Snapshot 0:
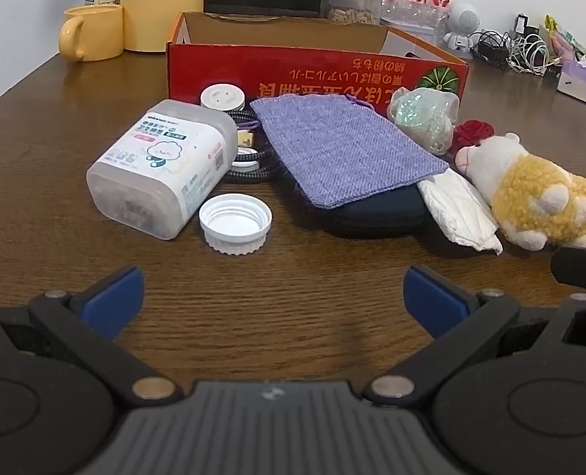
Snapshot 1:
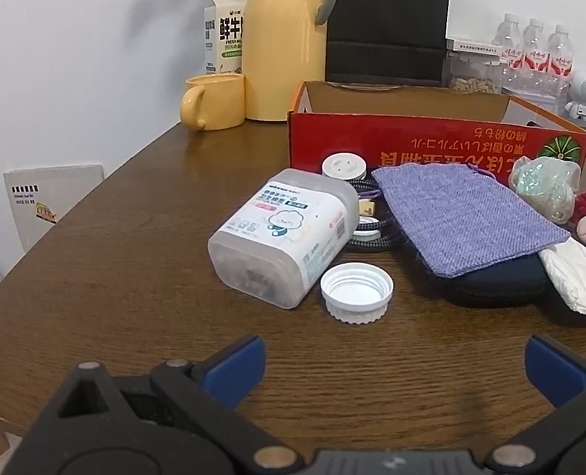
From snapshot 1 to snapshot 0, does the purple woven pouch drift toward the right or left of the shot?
left
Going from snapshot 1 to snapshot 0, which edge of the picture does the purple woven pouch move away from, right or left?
right
